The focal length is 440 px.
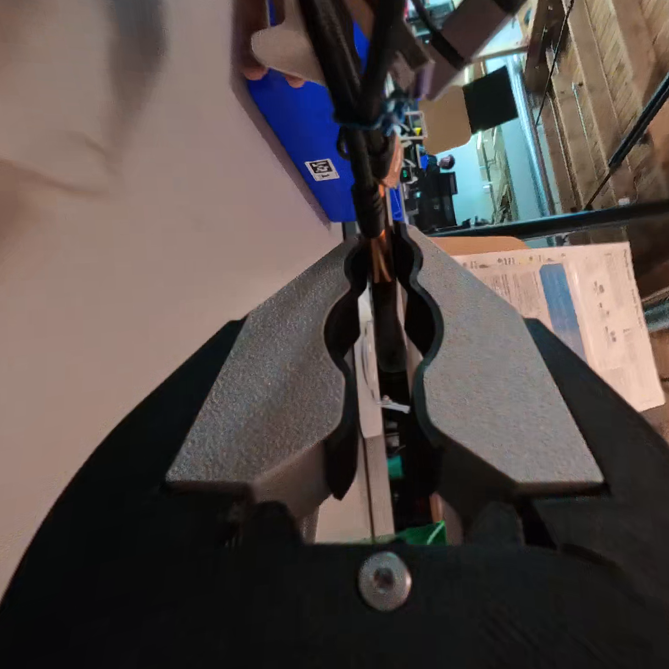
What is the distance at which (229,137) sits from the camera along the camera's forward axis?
34.1 centimetres

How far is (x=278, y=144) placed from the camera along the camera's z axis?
1.468 feet

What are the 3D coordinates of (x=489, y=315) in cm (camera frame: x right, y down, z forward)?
(3.4, -0.5, 9.2)

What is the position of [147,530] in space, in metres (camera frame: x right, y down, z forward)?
(-0.023, 0.024, 0.065)

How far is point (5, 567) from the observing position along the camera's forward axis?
0.540ft

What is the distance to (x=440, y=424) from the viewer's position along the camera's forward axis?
0.073m

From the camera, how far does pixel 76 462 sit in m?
0.192

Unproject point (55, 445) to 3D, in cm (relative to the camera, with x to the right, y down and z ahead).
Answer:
(-10.0, 3.8, 18.3)

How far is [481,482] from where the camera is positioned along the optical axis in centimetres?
6.8

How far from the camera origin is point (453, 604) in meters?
0.051

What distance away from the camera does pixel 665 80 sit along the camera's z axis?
3.255 m

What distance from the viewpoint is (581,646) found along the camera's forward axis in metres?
0.047
